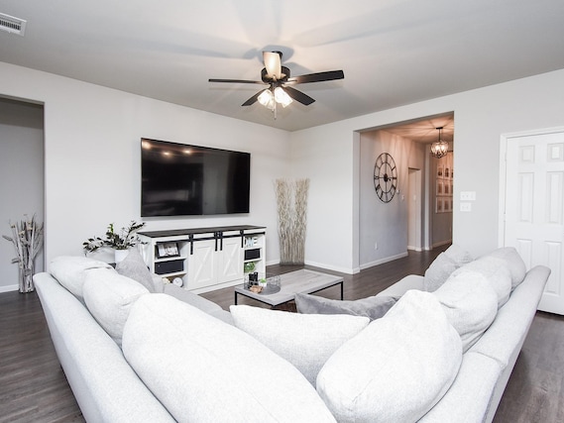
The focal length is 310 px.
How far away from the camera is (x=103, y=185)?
3.78m

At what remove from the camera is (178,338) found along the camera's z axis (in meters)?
0.84

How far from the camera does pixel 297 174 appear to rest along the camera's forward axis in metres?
5.98

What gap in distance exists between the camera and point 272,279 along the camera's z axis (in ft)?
9.78

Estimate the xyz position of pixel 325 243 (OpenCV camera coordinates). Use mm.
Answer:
(764, 563, 5544)

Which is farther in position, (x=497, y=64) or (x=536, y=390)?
(x=497, y=64)

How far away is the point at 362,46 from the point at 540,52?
1.70 metres

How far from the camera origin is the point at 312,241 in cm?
575

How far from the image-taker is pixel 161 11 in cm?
227

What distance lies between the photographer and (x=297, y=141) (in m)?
5.98

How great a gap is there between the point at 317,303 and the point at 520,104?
3770 mm

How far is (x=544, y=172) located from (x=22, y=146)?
6208mm

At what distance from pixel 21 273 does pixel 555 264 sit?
612 centimetres

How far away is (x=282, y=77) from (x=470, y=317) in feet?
7.71

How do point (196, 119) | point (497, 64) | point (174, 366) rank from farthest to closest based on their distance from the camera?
point (196, 119) → point (497, 64) → point (174, 366)

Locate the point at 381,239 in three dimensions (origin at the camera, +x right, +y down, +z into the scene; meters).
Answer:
(1.92, 0.54, 6.13)

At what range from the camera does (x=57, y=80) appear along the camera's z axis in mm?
3404

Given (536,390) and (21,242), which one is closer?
(536,390)

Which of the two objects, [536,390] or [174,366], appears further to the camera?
[536,390]

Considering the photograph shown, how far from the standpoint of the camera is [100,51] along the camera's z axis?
2850mm

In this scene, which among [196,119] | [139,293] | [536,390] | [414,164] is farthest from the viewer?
[414,164]

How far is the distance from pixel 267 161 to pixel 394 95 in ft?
7.92

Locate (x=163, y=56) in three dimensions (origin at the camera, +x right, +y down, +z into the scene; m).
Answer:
(-1.16, -1.50, 2.97)
